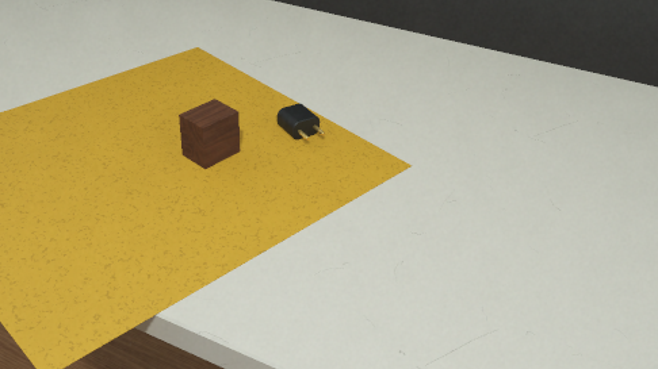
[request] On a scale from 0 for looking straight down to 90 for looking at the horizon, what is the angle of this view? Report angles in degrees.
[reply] 54°.
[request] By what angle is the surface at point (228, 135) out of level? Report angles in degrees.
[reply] 90°.
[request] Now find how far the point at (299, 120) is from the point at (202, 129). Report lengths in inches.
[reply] 4.4 in.
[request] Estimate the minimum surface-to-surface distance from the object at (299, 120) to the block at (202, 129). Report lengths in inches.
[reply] 2.2 in.
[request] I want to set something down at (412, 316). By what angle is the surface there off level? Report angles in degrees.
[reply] 0°.
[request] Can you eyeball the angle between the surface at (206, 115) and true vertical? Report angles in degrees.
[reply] 90°.
